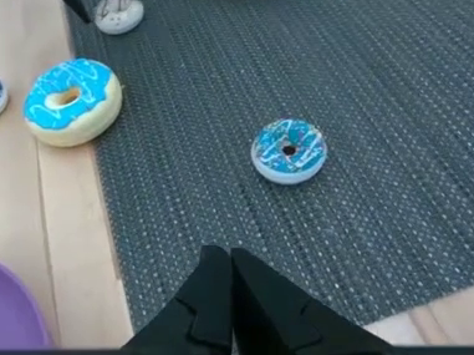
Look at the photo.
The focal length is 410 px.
(1) Before I do anything, I need to know how wide the small blue donut at 290,148 is. (Unit: centimetres) Roughly is fine.
Solution: 5
(2) Estimate how far from the lens the small blue donut at 290,148 is. (Unit: centimetres) Roughly is fine.
Solution: 27
